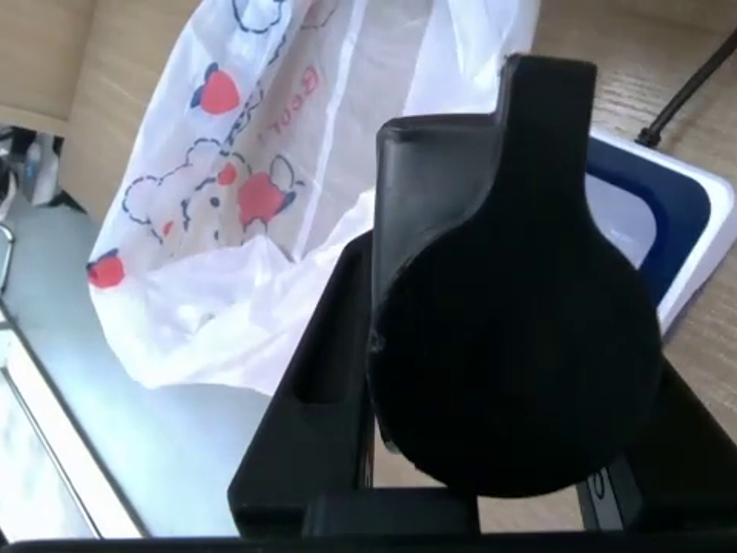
camera distance the spot at column 728, row 148 minus the spot at column 727, row 469 (centimetres) = 12.1
deeper object, the spot at column 195, row 208 vs the spot at column 610, row 212 = spot at column 195, row 208
3D dist the spot at column 195, row 208 to the spot at column 728, row 148 (centimetres) = 30.5
